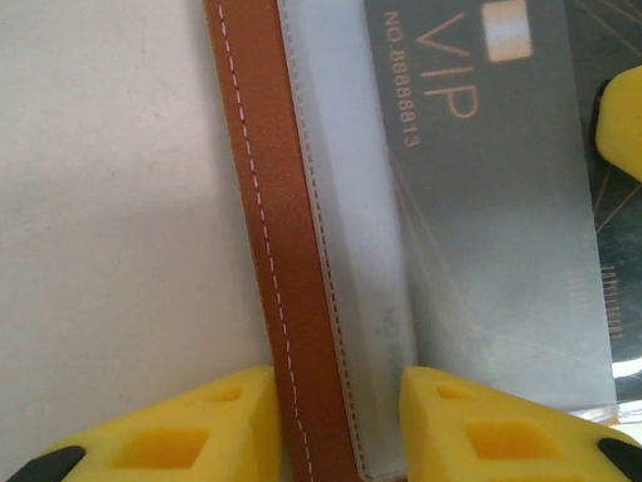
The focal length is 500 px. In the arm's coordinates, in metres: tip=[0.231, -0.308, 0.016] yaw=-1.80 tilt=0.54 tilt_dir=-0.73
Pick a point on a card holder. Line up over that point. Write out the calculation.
Card holder: pixel (258, 159)
Where the gripper would land: (339, 392)
Offset right in the image ≈ -0.015 m
Offset up in the image ≈ 0.044 m
Image right, in the arm's axes = (cos(yaw), sin(yaw)) = (cos(-1.80), sin(-1.80)) = (-0.227, -0.974)
Image up, in the arm's axes = (-sin(yaw), cos(yaw)) = (0.974, -0.227)
Move = offset right × image right + offset up × image up = -0.015 × (-0.227, -0.974) + 0.044 × (0.974, -0.227) = (0.046, 0.005) m
Goal = tip + move = (0.231, -0.308) + (0.046, 0.005) = (0.277, -0.303) m
Distance to move = √(0.046² + 0.005²) = 0.046 m
Lined up already (within 0.02 m)? 0.046 ≥ 0.02, so no
